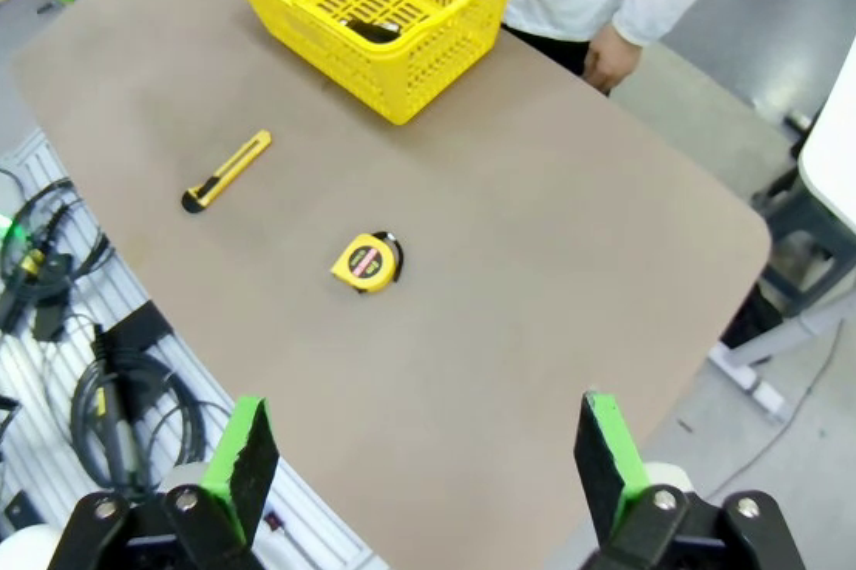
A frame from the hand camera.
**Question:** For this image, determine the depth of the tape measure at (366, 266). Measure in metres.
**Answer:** The depth is 0.610 m.

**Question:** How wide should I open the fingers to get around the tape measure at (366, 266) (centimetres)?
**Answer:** It measures about 7.3 cm.

